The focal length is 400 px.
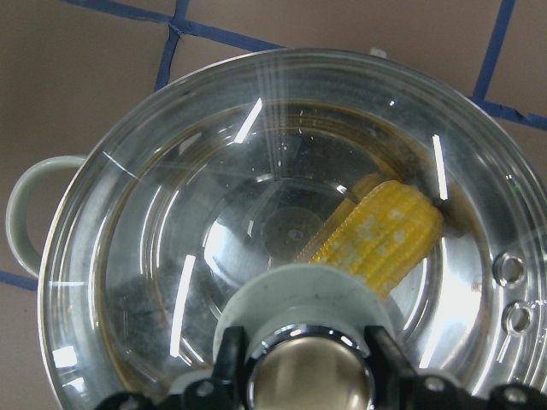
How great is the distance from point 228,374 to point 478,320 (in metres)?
0.15

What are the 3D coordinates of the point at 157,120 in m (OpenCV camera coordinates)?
(-0.055, -0.039, 0.184)

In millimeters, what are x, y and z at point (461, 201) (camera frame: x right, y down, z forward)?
(96, -2, 205)

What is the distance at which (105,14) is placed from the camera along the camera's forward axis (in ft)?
1.02

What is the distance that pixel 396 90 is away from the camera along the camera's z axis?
18.7 centimetres

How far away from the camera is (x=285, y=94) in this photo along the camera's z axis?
194mm

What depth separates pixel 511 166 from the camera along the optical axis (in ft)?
0.61

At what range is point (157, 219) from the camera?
23.3 centimetres

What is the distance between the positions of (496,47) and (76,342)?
34.4 cm

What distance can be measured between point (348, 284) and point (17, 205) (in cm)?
17.3

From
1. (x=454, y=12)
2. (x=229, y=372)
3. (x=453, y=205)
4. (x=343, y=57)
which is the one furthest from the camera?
(x=454, y=12)

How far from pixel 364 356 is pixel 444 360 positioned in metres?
0.13

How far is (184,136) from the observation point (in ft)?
0.65

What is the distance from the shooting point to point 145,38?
31.1 cm

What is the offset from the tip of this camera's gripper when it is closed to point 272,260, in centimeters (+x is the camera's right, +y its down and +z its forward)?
(-1.4, -1.8, 12.7)

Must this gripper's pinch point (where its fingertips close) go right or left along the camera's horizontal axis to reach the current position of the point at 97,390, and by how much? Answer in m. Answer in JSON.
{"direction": "left", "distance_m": 0.100}

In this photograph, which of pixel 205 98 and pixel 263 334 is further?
pixel 205 98

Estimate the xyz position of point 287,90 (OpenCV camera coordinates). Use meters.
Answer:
(0.006, -0.056, 0.192)

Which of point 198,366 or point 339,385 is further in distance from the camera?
point 198,366

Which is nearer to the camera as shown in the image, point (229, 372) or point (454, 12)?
point (229, 372)

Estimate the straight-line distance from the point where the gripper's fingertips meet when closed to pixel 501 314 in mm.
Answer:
111

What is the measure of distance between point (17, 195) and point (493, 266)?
0.811ft

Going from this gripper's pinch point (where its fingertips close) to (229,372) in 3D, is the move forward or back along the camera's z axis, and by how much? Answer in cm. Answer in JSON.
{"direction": "back", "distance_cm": 3.9}

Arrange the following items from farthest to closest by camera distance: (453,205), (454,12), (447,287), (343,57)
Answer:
(454,12) > (447,287) > (453,205) > (343,57)

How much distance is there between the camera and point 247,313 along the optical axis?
0.482 ft

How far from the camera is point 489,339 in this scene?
0.21 m

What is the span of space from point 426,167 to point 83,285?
18.5 cm
